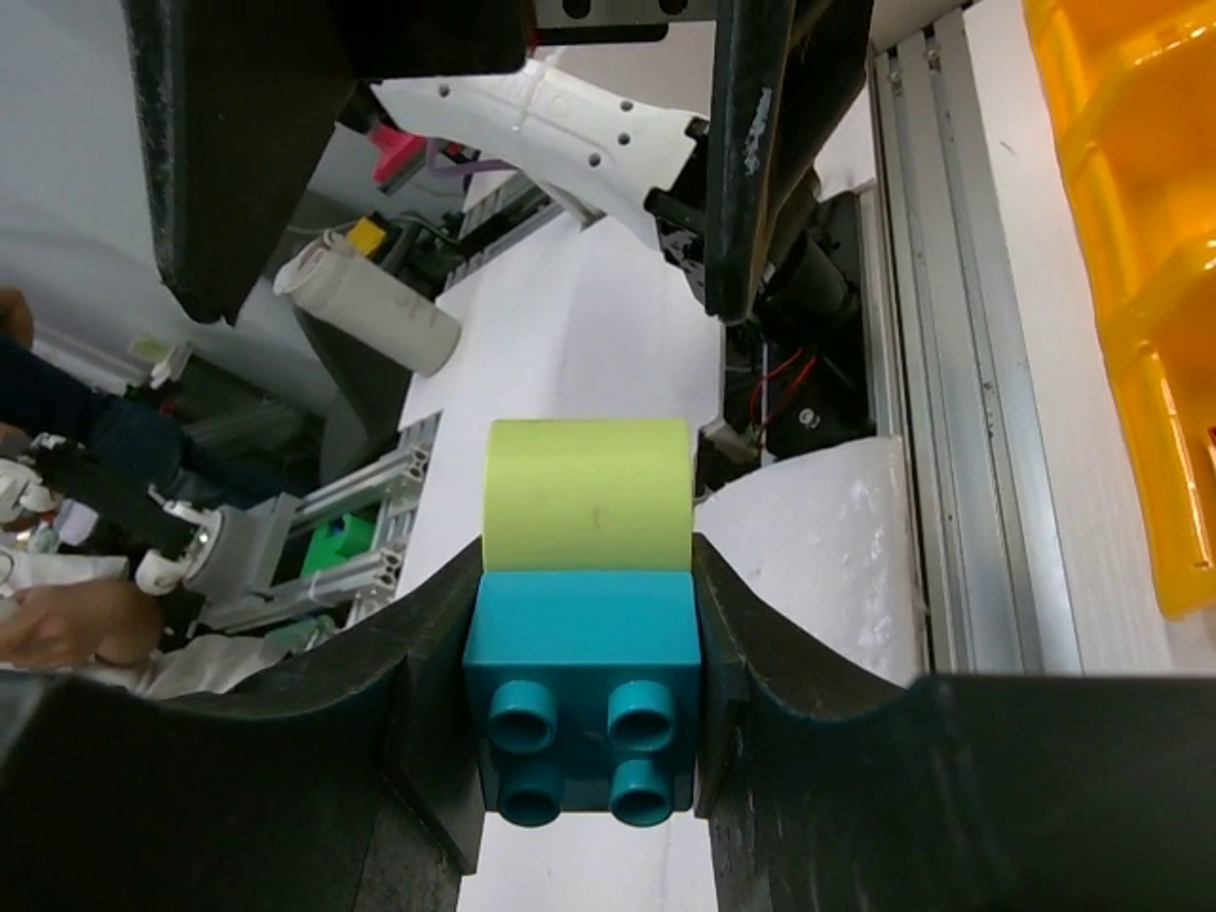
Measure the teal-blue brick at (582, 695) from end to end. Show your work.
Physical size: about 3.4 cm
Opposite edges: (582, 572), (582, 810)
Size in pixels = 810 - 572 = 238 px
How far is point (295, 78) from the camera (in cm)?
13.0
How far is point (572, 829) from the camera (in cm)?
45.5
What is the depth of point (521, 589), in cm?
10.8
